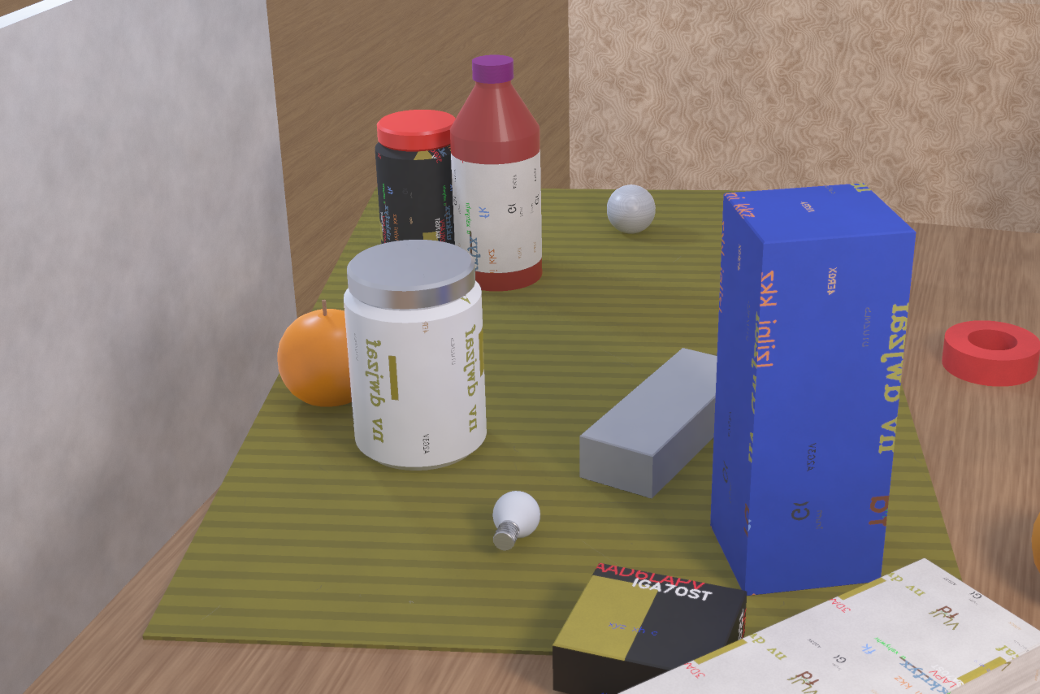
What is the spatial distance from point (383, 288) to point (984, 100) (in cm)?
80.8

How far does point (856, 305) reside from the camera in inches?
27.12

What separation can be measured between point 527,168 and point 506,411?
0.221 meters

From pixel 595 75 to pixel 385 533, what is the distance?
0.814 metres

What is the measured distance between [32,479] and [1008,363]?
68.8cm

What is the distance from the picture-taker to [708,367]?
92.3 centimetres

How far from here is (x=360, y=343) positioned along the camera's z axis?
84.5cm

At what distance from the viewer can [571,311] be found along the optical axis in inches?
42.23

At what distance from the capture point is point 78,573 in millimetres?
1147

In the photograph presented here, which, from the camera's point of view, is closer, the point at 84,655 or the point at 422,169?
the point at 84,655

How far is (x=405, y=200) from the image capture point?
1119 millimetres

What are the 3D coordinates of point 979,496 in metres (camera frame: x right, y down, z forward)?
(0.262, 0.085, 0.839)

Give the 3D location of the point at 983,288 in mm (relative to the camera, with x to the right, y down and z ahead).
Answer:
(346, -44, 1100)

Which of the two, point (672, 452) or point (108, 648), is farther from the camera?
point (672, 452)

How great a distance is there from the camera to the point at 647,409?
2.873ft

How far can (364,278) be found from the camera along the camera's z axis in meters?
0.833

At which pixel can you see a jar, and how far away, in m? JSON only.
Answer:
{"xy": [415, 176], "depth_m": 1.109}
